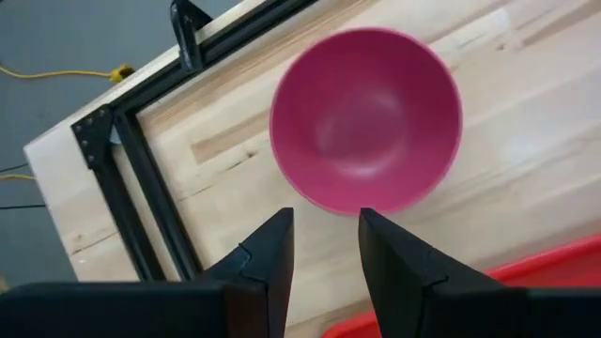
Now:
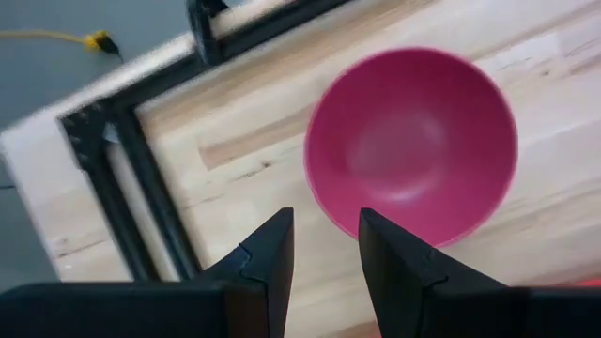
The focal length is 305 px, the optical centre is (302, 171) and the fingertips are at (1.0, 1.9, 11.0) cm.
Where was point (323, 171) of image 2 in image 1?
[292, 154]
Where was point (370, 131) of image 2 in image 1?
[335, 114]
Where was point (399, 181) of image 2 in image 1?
[365, 156]
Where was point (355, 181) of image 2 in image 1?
[325, 160]
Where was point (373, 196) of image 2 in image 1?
[342, 172]
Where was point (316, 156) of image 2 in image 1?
[282, 141]
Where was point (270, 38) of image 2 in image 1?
[248, 39]
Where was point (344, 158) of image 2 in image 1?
[312, 140]
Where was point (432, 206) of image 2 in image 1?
[394, 175]
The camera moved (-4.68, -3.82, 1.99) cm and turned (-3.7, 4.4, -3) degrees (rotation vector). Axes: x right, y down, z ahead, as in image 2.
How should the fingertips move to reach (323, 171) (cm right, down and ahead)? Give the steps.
In image 1: (292, 154)
Lens distortion: small
With the camera's turn undone = (292, 154) rotated by (3.7, -4.4, 3) degrees = (270, 133)
Parallax in x = 270 - 323 = -53 px
Pixels from centre = 270 - 302 = -32 px
Depth = (focal length * move right - pixels from centre * move ahead) / parallax = (305 * (-4.68) - (-32) * 1.99) / (-53) = (-1427.4 - (-63.68)) / (-53) = -1363.72 / (-53) = 25.7 cm
Right of the camera = (x - centre x) * depth / focal length = (323 - 302) * 25.7 / 305 = 1.8 cm
Down from the camera = (y - centre y) * depth / focal length = (171 - 171) * 25.7 / 305 = 0.0 cm
Offset = (right, down, depth) - fingertips = (1.8, 0.0, 25.7) - (1.0, 1.9, 11.0) = (0.8, -1.9, 14.7) cm
Would closing now pinch that exact spot? no
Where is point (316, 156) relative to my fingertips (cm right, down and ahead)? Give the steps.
In image 1: (282, 141)
Lens distortion: small
With the camera's turn undone = (282, 141) rotated by (3.7, -4.4, 3) degrees = (260, 119)
Parallax in x = 260 - 316 = -56 px
Pixels from centre = 260 - 302 = -42 px
Depth = (focal length * move right - pixels from centre * move ahead) / parallax = (305 * (-4.68) - (-42) * 1.99) / (-56) = (-1427.4 - (-83.58)) / (-56) = -1343.82 / (-56) = 24.0 cm
Right of the camera = (x - centre x) * depth / focal length = (316 - 302) * 24.0 / 305 = 1.1 cm
Down from the camera = (y - centre y) * depth / focal length = (156 - 171) * 24.0 / 305 = -1.2 cm
Offset = (right, down, depth) - fingertips = (1.1, -1.2, 24.0) - (1.0, 1.9, 11.0) = (0.1, -3.1, 13.0) cm
Would closing now pinch that exact spot? no
